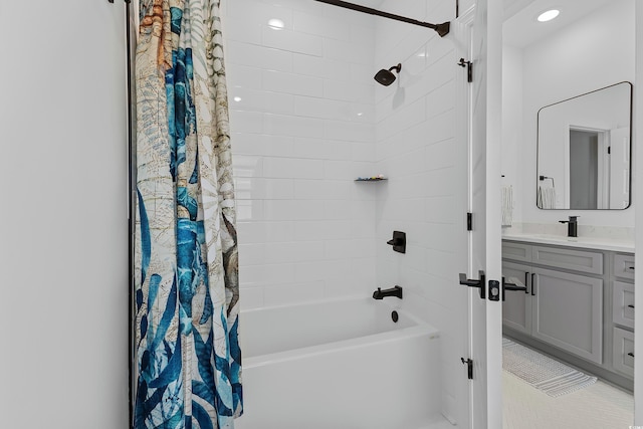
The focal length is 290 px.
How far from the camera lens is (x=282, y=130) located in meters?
2.08

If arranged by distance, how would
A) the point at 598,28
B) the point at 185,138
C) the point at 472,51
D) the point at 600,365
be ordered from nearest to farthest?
the point at 185,138 → the point at 472,51 → the point at 600,365 → the point at 598,28

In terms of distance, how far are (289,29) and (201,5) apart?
1183 millimetres

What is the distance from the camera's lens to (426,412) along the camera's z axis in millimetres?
1564

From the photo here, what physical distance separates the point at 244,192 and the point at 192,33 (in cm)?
109

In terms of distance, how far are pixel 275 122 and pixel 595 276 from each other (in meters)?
2.52

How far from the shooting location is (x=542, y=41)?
287cm

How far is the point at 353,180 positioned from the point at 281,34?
3.74 feet

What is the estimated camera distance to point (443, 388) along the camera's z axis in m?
1.59

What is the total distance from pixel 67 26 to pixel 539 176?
351cm

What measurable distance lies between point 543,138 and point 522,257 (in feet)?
3.95

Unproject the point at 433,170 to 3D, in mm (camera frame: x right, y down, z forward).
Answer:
(637, -251, 1668)

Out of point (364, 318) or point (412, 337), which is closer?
point (412, 337)

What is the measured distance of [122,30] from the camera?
98cm

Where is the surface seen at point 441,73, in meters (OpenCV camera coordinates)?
(0.66, -0.77, 1.60)

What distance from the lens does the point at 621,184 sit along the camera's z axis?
90.3 inches

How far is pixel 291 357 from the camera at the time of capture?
52.2 inches

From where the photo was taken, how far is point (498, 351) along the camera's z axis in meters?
0.96

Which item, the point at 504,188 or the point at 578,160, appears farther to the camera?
the point at 504,188

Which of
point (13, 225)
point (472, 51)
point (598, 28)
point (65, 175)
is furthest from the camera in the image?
point (598, 28)

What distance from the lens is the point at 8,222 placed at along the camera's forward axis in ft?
1.26

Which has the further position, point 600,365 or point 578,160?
point 578,160

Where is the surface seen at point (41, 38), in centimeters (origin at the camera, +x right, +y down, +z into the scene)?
(-45, -28, 47)
